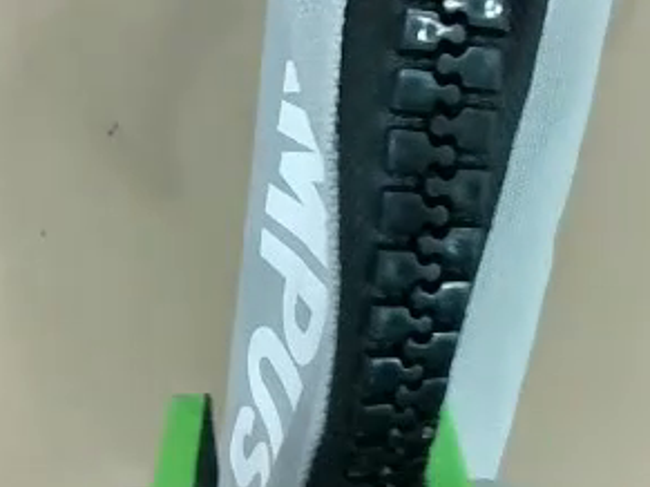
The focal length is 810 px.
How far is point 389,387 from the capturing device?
4.56 inches

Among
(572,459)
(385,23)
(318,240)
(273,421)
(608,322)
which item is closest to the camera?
(385,23)

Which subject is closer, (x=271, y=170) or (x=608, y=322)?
(x=271, y=170)

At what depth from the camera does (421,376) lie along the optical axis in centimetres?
11.5

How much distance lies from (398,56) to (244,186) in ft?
0.37

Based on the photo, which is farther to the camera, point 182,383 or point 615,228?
point 182,383

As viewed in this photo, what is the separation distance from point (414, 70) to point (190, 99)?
0.11 m

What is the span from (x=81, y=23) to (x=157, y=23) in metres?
0.02

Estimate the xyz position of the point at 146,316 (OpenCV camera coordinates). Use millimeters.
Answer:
(-51, 21, 230)

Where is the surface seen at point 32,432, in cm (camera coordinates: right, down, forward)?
(-9.7, 6.4, 25.4)

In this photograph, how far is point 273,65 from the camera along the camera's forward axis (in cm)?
18.3

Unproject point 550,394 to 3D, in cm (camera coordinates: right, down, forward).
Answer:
(6.6, 4.4, 22.8)

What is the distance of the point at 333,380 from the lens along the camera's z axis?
119 millimetres

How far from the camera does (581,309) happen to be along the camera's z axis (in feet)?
0.71

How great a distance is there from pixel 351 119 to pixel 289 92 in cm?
7.5

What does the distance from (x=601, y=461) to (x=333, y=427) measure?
149 millimetres

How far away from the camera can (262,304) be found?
19.8 centimetres

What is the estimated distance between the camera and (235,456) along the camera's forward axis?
21.3 cm

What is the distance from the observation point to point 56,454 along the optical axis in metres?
0.26

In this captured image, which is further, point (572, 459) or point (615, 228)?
point (572, 459)

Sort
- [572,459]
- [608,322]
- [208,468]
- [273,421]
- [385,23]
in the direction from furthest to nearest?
[572,459]
[608,322]
[273,421]
[208,468]
[385,23]

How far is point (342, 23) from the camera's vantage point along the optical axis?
10.5 cm
